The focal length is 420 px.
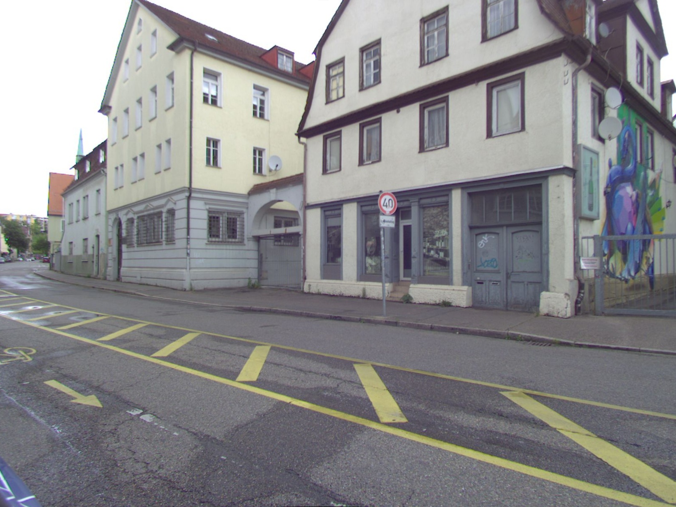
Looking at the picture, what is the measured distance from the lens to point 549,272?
35.8 feet

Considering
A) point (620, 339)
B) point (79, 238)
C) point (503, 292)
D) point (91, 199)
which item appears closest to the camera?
point (620, 339)

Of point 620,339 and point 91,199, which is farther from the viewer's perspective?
point 91,199

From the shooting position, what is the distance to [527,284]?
453 inches

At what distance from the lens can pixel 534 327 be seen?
9304mm

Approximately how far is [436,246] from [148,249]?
1567 cm

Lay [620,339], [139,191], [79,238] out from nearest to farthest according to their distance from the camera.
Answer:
[620,339] < [139,191] < [79,238]

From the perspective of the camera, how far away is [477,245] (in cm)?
1255

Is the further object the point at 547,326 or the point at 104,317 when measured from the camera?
the point at 104,317

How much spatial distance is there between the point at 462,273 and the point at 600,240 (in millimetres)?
3538

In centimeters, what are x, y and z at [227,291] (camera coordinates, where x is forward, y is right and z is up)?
(1888, -501, -168)

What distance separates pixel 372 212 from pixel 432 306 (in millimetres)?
4235

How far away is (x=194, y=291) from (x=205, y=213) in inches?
139

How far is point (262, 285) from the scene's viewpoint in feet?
70.5

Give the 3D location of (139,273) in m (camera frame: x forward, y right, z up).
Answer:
(22.51, -10.75, -1.05)

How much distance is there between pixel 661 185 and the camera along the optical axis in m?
17.2

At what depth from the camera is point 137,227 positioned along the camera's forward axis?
2320 centimetres

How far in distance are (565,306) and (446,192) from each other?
15.0ft

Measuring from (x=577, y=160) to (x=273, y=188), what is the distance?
40.5ft

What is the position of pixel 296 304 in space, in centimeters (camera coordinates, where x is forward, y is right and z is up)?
(1383, -137, -164)

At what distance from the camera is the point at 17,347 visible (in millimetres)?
6862

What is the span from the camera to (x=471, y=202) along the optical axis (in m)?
12.6

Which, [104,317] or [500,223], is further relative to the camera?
[500,223]
